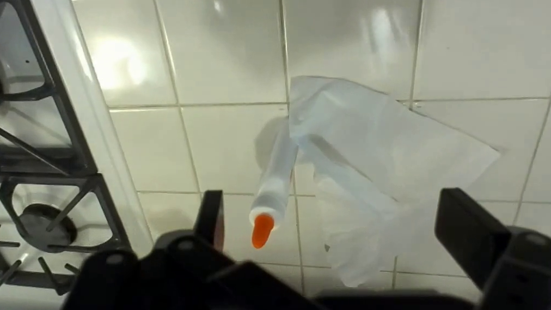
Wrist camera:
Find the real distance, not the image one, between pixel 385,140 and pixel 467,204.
0.244 m

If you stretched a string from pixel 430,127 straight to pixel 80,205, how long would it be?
0.451 m

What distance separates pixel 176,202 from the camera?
0.479 m

